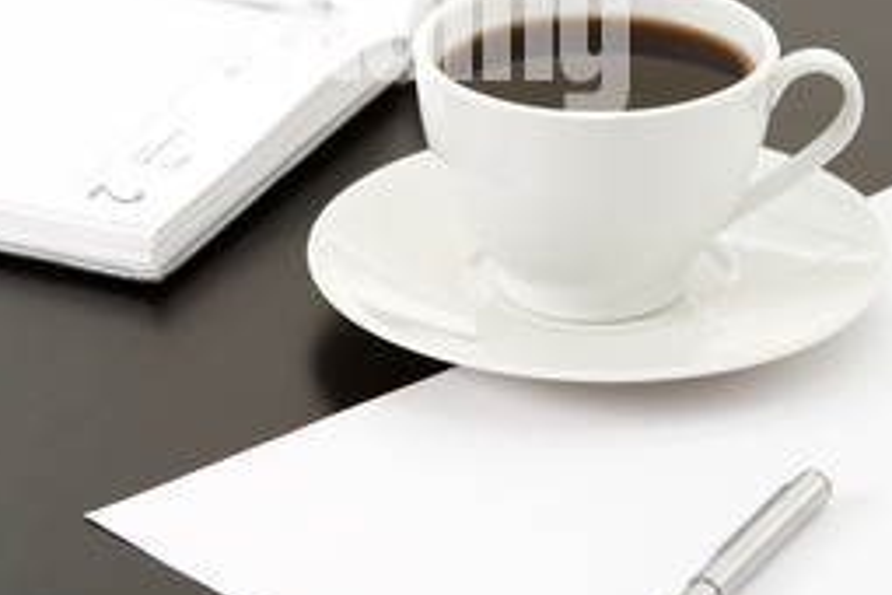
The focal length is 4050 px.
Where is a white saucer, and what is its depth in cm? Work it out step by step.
Location: (694, 337)
Endpoints: (316, 281), (876, 288)
Apparent span = sqrt((876 - 316)**2 + (288 - 281)**2) = 560 px
Actual span ~ 14.0 cm
Distance = focal length * actual span / apparent span = 4050 * 14.0 / 560 = 101.2 cm
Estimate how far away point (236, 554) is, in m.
0.937
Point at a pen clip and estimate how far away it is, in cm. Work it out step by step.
Location: (764, 533)
Endpoints: (711, 586), (827, 477)
Apparent span = sqrt((827 - 711)**2 + (586 - 477)**2) = 159 px
Actual span ~ 3.6 cm
Distance = focal length * actual span / apparent span = 4050 * 3.6 / 159 = 91.7 cm
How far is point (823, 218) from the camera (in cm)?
103.7
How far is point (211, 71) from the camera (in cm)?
112.0
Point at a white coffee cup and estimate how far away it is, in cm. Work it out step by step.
Location: (613, 162)
Endpoints: (442, 169), (862, 113)
Apparent span = sqrt((862 - 442)**2 + (169 - 113)**2) = 424 px
Actual span ~ 10.2 cm
Distance = focal length * actual span / apparent span = 4050 * 10.2 / 424 = 97.4 cm
